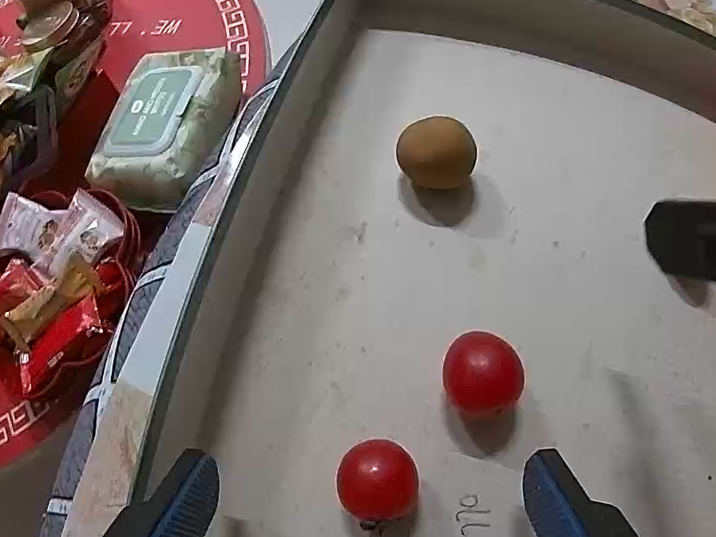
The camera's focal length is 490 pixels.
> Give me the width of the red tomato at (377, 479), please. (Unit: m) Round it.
0.02
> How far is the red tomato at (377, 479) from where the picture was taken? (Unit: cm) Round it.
12
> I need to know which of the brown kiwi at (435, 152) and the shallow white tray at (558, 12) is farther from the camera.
shallow white tray
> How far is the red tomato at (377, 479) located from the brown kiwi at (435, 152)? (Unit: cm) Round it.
10
